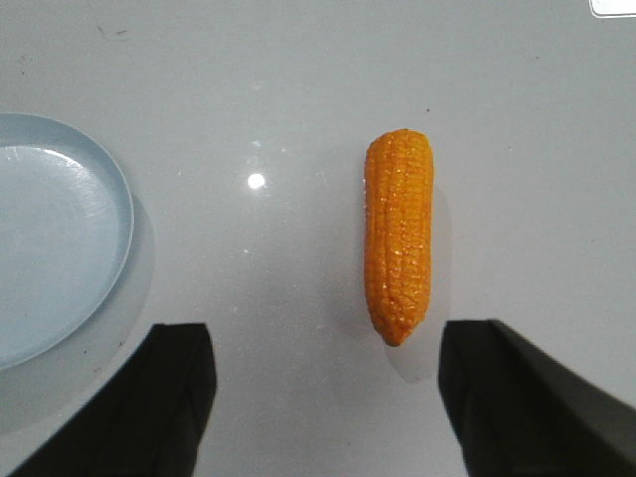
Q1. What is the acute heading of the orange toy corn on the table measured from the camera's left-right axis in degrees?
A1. 85 degrees

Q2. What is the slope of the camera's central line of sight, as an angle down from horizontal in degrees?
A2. 66 degrees

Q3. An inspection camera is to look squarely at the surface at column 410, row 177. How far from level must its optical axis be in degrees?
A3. 77 degrees

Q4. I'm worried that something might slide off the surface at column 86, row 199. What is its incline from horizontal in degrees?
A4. 0 degrees

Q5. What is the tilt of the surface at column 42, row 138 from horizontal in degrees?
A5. 39 degrees

